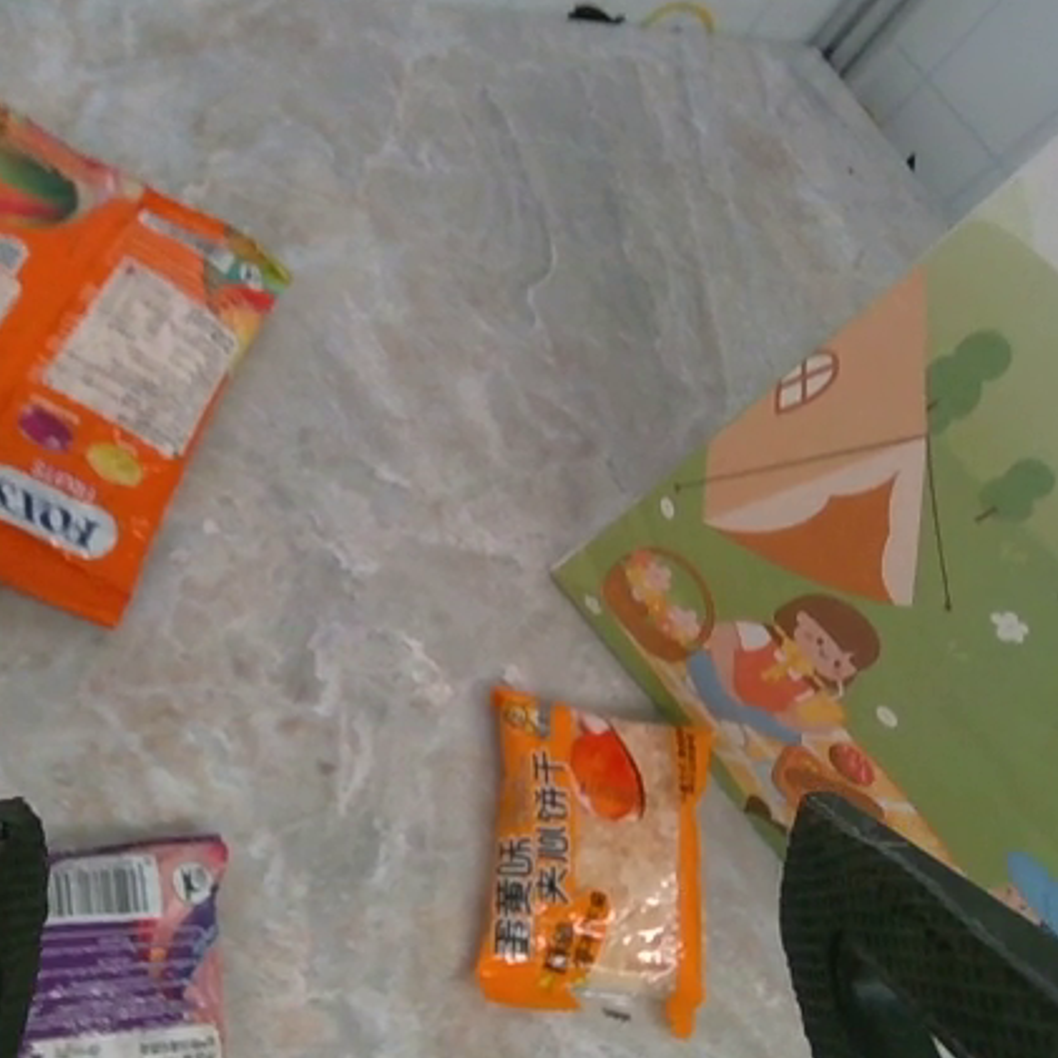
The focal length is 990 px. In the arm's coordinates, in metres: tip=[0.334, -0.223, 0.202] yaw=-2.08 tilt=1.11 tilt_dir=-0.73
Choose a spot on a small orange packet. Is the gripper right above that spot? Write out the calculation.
Small orange packet: at (594, 850)
Going straight down, the gripper lands at: (120, 1024)
Gap right in the picture ≈ 0.137 m
Gap up in the picture ≈ 0.055 m
Picture right, in the arm's axes = (cos(yaw), sin(yaw)) = (cos(-2.08), sin(-2.08)) = (-0.487, -0.873)
Picture up, in the arm's axes = (-sin(yaw), cos(yaw)) = (0.873, -0.487)
Move = gap right × picture right + gap up × picture up = 0.137 × (-0.487, -0.873) + 0.055 × (0.873, -0.487) = (-0.019, -0.146) m
Target = tip + move = (0.334, -0.223) + (-0.019, -0.146) = (0.315, -0.369) m
Length of the move = √((-0.019)² + (-0.146)²) = 0.147 m
Lined up (within 0.02 m)? 0.147 ≥ 0.02, so no
